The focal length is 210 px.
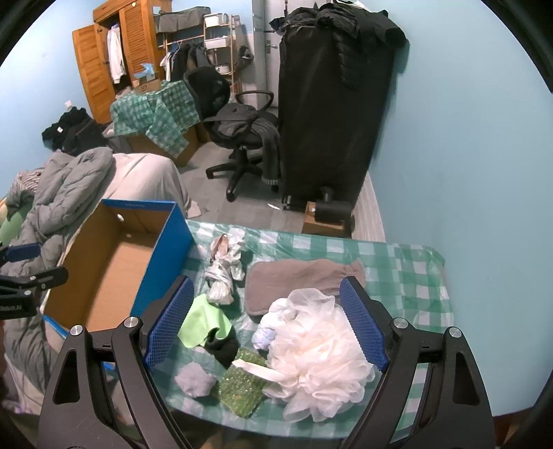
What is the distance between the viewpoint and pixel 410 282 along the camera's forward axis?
1.149ft

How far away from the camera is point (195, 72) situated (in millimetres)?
1045

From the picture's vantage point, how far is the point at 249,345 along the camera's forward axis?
11.87 inches

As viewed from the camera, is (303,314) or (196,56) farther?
(196,56)

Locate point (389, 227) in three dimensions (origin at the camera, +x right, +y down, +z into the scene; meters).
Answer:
(0.475, 0.011, 0.731)

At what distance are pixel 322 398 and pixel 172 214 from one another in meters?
0.353

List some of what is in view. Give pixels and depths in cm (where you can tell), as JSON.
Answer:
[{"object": "black wardrobe", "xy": [328, 114], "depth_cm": 84.1}, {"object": "blue wall", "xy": [467, 155]}]

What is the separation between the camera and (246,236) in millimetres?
439

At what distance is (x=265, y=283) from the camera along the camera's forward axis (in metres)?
0.347

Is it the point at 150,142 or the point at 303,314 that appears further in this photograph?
the point at 150,142

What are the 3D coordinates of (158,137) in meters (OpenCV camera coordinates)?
(-0.821, -0.656, 1.372)

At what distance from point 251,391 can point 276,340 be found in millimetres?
103

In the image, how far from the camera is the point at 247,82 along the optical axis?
199.4 cm

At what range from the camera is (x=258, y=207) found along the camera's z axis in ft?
4.732

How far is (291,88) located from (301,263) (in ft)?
2.628

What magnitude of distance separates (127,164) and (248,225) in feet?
2.903

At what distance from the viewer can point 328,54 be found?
623 millimetres

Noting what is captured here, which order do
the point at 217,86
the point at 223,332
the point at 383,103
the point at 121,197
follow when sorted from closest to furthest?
the point at 223,332 < the point at 383,103 < the point at 121,197 < the point at 217,86
